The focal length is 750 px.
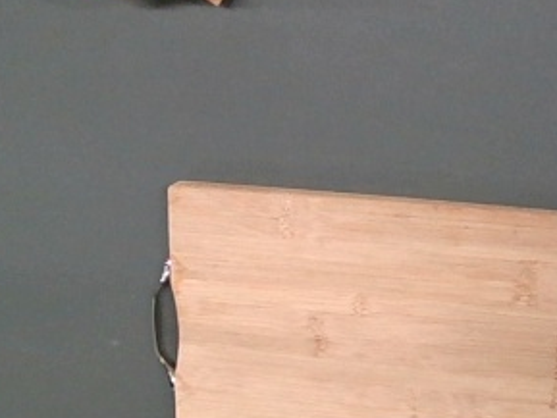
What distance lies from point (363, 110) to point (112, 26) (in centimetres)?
19.5

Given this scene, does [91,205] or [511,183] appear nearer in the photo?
[511,183]

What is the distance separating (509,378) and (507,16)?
26.7 cm

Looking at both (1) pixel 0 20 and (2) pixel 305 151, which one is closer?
(2) pixel 305 151

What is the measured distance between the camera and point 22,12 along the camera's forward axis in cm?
59.3

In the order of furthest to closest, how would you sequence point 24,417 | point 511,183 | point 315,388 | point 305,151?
point 24,417 → point 315,388 → point 305,151 → point 511,183

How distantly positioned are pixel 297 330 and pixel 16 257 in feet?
0.785

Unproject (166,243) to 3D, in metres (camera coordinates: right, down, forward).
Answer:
(-0.084, 0.027, 0.608)

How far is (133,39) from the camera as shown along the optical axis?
573 millimetres

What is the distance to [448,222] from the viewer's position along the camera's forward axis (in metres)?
0.530

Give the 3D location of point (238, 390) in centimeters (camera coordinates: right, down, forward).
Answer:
(-3.0, 14.5, 61.4)

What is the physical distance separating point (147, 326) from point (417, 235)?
0.237m

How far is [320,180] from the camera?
560mm

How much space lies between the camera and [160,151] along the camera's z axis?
1.935 ft

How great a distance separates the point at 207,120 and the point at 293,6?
107 millimetres

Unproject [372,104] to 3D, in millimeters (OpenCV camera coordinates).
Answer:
(69, -75, 535)

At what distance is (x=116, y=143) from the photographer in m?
0.598

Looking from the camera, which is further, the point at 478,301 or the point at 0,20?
the point at 0,20

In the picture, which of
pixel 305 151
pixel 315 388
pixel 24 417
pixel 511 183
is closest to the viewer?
pixel 511 183

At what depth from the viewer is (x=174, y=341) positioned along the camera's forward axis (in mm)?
626

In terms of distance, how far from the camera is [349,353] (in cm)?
57.8

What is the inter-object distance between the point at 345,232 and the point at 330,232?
12 millimetres

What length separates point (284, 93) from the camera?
1.810ft
